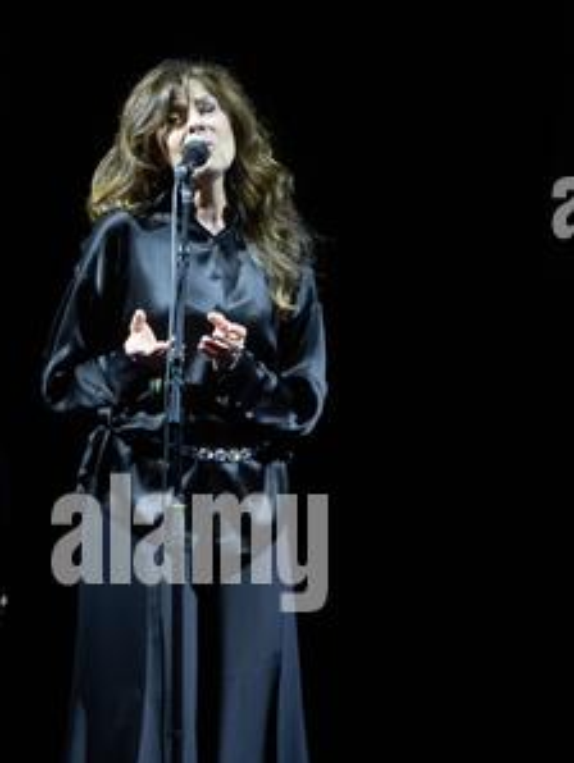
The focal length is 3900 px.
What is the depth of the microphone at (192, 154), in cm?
707.4
